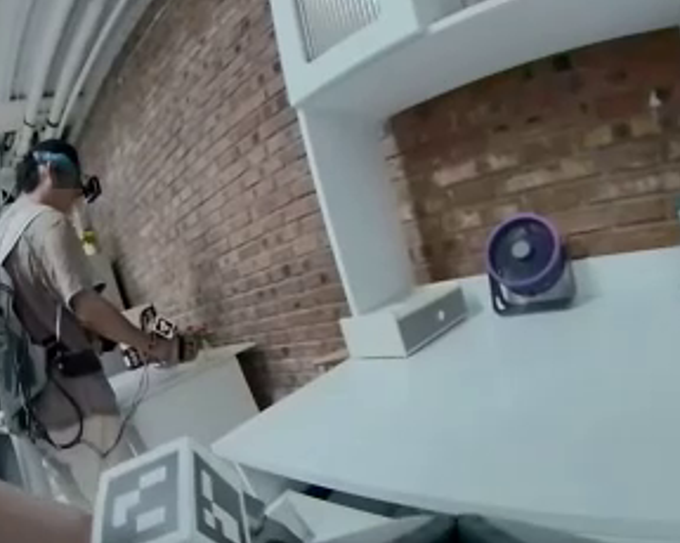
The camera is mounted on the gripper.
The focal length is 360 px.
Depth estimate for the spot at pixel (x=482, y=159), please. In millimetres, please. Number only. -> 788
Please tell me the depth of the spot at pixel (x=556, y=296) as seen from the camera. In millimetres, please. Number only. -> 585
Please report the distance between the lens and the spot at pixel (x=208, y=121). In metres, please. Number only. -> 1.448
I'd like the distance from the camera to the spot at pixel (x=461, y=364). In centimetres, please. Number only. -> 47.7
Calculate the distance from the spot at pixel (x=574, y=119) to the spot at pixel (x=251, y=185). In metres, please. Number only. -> 1.064
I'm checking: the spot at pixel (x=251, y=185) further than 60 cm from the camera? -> yes
